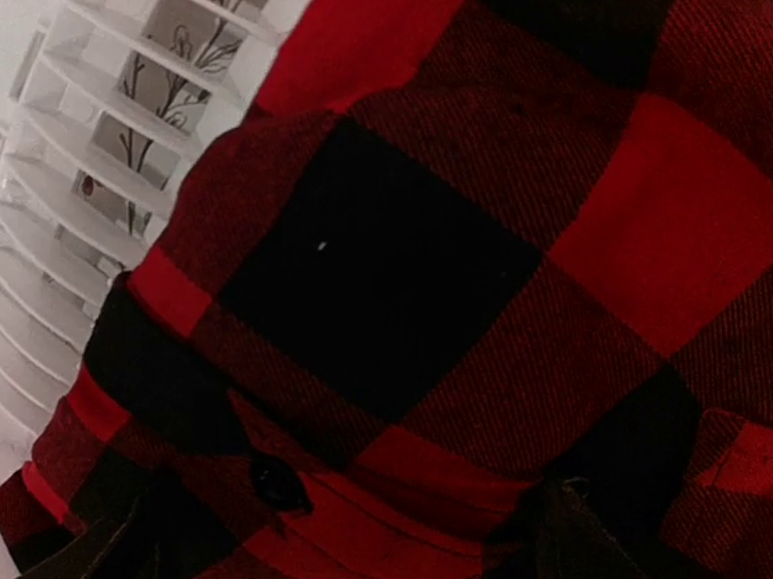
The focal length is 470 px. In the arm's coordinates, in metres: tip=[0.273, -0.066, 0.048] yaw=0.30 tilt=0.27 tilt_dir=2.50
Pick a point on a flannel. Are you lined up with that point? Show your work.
Flannel: at (460, 242)
Where the gripper would land: (357, 495)
Gap right in the image ≈ 0.019 m
Gap up in the image ≈ 0.057 m
Image right, in the arm's axes = (cos(yaw), sin(yaw)) = (cos(0.30), sin(0.30)) = (0.955, 0.296)
Image up, in the arm's axes = (-sin(yaw), cos(yaw)) = (-0.296, 0.955)
Move = gap right × image right + gap up × image up = 0.019 × (0.955, 0.296) + 0.057 × (-0.296, 0.955) = (0.001, 0.060) m
Target = tip + move = (0.273, -0.066) + (0.001, 0.060) = (0.274, -0.006) m
Length of the move = √(0.001² + 0.060²) = 0.060 m
Lined up (within 0.02 m)? 0.060 ≥ 0.02, so no
